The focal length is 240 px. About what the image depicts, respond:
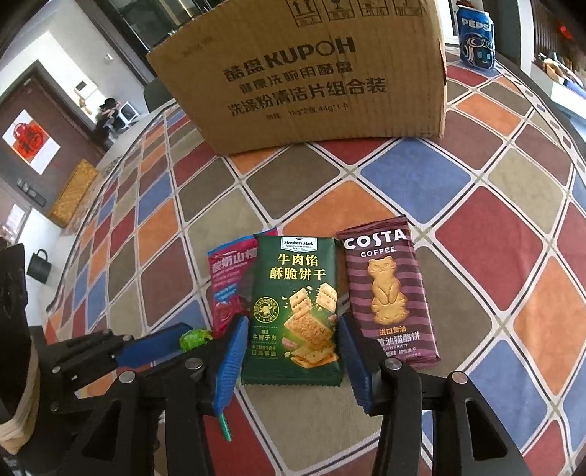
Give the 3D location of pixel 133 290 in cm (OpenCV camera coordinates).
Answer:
(-16.9, 5.2, 20.4)

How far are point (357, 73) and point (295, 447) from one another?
23.3cm

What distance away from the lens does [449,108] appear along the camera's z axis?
0.18 m

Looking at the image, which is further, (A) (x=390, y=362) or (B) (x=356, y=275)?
(B) (x=356, y=275)

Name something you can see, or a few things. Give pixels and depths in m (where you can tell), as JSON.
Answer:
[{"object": "dark green cracker packet", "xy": [295, 309], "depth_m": 0.112}, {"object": "blue Pepsi can", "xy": [476, 37]}, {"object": "maroon Costa biscuit packet", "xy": [387, 290], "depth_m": 0.112}]

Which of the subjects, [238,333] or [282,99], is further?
[282,99]

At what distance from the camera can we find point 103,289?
23.3 centimetres

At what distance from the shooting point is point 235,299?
5.28 inches

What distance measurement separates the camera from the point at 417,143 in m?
0.17

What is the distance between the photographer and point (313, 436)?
92 mm

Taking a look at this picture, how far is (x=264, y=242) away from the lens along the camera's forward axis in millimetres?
132

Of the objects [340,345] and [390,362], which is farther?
[340,345]

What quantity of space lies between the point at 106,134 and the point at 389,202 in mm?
2389

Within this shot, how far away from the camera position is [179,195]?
0.25m

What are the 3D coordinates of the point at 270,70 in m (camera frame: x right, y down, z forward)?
(-0.016, -0.123, 0.141)

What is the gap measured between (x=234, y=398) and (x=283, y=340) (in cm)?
5.9

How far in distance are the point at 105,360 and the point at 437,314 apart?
7.96 inches

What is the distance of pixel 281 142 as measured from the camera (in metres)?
0.21
